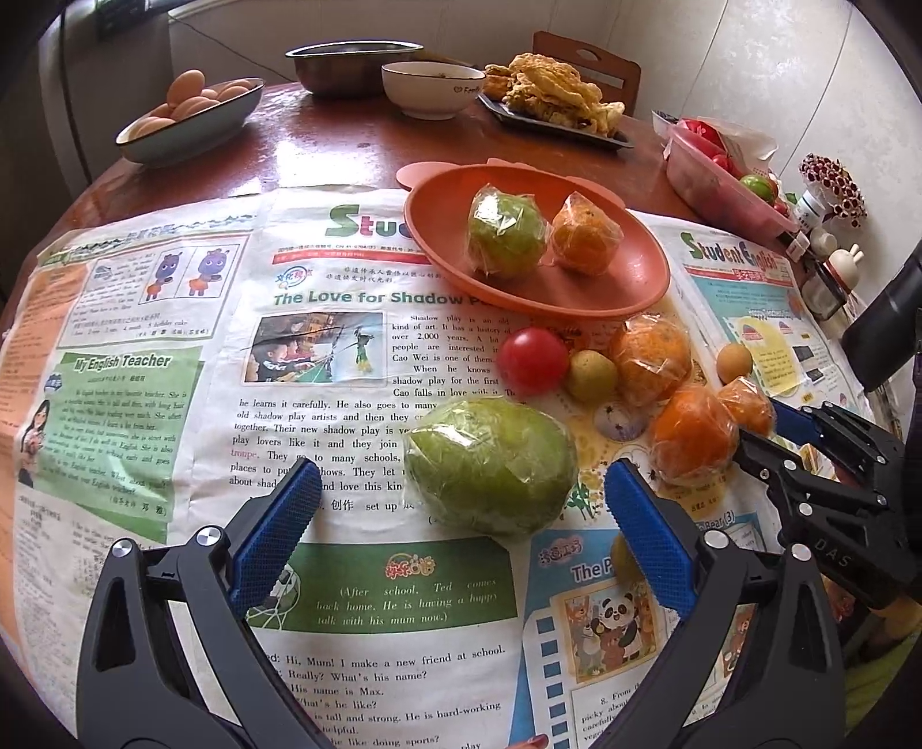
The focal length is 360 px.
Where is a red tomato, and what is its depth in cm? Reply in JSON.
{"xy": [533, 360], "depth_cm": 13.1}
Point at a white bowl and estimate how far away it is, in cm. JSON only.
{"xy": [424, 89], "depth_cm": 26.4}
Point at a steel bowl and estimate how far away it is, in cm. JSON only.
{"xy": [347, 71], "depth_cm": 29.2}
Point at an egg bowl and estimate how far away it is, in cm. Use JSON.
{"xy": [212, 125], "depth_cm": 21.2}
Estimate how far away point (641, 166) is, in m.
0.351
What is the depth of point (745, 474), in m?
0.141
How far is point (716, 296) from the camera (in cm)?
22.3
